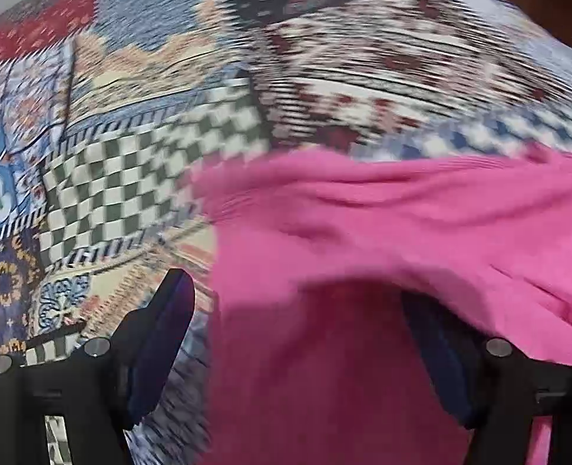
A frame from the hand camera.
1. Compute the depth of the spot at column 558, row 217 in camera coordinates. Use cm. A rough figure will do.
13
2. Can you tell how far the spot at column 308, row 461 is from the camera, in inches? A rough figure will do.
5
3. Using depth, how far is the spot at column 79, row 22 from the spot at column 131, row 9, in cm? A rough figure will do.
7
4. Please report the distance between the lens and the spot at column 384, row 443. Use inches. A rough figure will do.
5
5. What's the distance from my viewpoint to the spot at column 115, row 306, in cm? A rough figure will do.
20
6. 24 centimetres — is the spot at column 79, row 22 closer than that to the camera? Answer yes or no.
No.
